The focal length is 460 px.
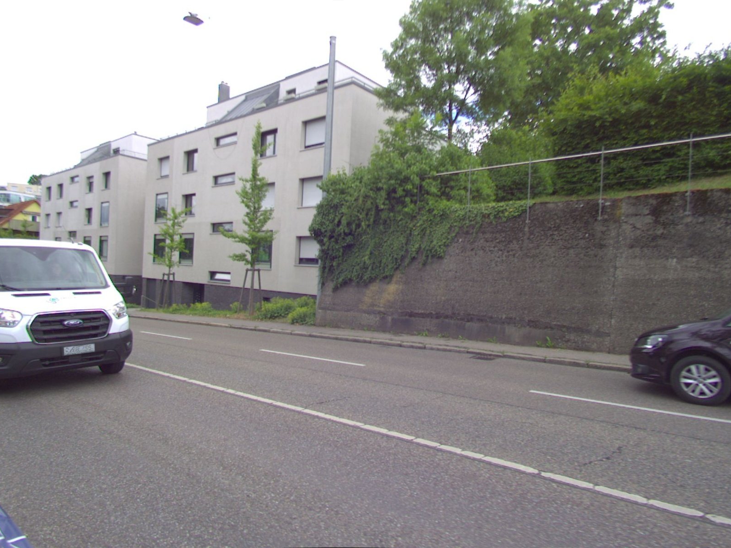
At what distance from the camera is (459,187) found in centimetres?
1329

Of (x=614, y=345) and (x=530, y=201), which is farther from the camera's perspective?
(x=530, y=201)

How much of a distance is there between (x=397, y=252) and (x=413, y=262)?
553mm

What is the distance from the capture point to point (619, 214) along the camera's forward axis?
1027 cm

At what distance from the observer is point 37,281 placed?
8249 millimetres

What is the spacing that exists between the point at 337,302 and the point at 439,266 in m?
3.85

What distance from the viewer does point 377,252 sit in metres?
14.1

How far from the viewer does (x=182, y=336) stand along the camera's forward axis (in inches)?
516

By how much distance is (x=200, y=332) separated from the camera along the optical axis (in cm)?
1460

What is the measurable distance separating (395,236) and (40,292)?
924 centimetres

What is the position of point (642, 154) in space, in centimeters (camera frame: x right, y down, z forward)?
(755, -319, 1289)

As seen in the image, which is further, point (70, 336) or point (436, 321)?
point (436, 321)

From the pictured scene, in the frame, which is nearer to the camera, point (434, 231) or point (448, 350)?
point (448, 350)

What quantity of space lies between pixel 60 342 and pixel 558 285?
32.8ft

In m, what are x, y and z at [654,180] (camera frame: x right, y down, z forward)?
(7.82, -2.47, 12.77)

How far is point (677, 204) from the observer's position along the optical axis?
9625mm

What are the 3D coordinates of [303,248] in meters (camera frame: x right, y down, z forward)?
(-3.10, -1.23, 22.66)

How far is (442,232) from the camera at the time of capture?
41.9 feet

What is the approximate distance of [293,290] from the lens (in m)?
22.6

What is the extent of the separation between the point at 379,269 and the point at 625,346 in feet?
22.0

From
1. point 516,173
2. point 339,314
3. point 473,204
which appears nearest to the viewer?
point 473,204

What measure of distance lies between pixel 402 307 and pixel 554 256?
14.3 ft

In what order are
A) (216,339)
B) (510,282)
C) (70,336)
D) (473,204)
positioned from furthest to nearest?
(473,204), (216,339), (510,282), (70,336)
